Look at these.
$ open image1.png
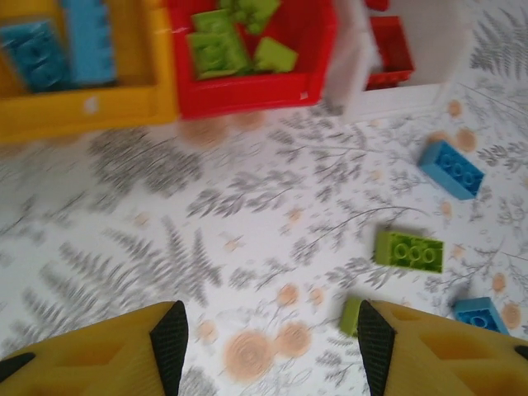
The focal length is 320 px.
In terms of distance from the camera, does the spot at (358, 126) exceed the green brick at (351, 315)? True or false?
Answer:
true
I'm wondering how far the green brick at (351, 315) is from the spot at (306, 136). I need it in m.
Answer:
It comes to 0.166 m.
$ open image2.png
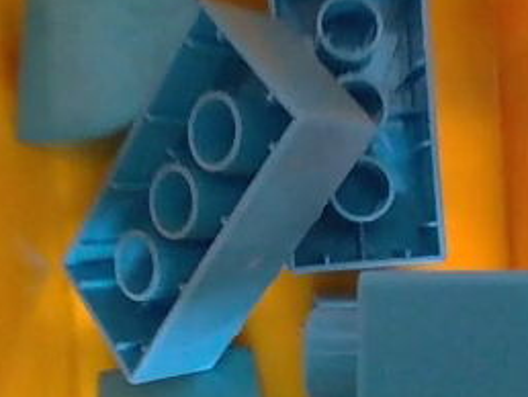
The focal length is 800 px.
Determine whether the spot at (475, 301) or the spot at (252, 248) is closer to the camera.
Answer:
Going with the spot at (475, 301).
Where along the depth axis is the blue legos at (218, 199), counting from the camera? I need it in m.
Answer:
The blue legos at (218, 199) sits about 0.143 m away.
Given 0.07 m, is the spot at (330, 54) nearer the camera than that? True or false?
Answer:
false
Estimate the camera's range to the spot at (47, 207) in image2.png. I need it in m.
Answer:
About 0.163 m from the camera.
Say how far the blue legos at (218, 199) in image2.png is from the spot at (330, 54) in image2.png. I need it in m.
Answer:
That's roughly 0.038 m.
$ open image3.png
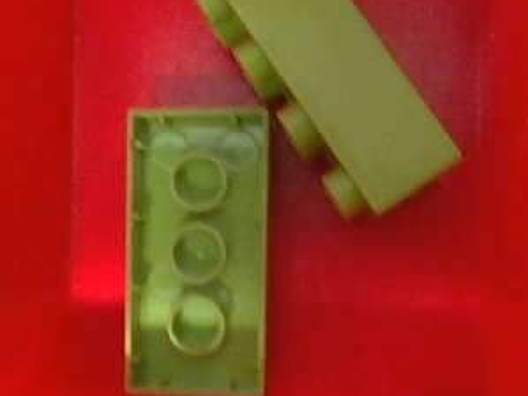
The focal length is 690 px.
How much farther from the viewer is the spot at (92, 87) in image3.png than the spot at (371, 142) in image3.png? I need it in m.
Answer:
Just about 0.039 m.
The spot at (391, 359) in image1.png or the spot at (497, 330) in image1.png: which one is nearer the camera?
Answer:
The closer one is the spot at (391, 359) in image1.png.
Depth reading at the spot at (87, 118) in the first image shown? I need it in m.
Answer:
0.213 m, roughly.
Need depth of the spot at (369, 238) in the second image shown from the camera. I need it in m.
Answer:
0.158 m or so.
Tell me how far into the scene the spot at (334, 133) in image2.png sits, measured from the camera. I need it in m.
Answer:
About 0.128 m from the camera.
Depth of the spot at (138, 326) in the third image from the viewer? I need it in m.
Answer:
The camera is 0.154 m from the spot at (138, 326) in the third image.
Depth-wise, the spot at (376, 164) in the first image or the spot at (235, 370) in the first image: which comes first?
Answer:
The spot at (235, 370) in the first image is the nearer one.
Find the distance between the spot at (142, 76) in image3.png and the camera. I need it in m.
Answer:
It's 0.170 m away.
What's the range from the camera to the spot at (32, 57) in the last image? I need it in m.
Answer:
It's about 0.151 m away.
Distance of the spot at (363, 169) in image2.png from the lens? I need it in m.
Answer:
I'd say 0.158 m.
